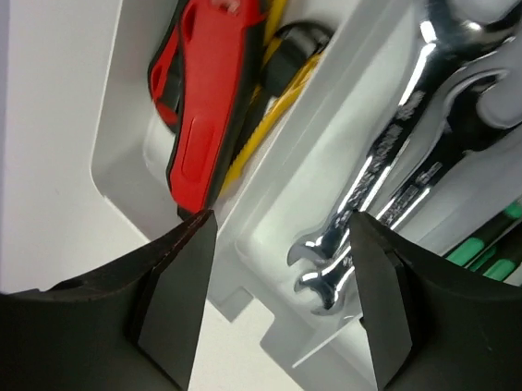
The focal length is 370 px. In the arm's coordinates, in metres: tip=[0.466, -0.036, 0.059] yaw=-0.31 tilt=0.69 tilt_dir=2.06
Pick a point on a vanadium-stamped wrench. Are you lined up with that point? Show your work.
Vanadium-stamped wrench: pixel (452, 40)
Where the gripper would land if lowered vertically: (331, 176)
Offset right in the image ≈ 0.049 m
Offset up in the image ≈ 0.068 m
Image right, in the arm's axes = (cos(yaw), sin(yaw)) = (cos(-0.31), sin(-0.31)) = (0.952, -0.305)
Image up, in the arm's axes = (-sin(yaw), cos(yaw)) = (0.305, 0.952)
Move = offset right × image right + offset up × image up = 0.049 × (0.952, -0.305) + 0.068 × (0.305, 0.952) = (0.067, 0.050) m
Target = tip + move = (0.466, -0.036) + (0.067, 0.050) = (0.533, 0.014) m
Distance to move = √(0.067² + 0.050²) = 0.084 m
Lined up (within 0.02 m)? 0.084 ≥ 0.02, so no
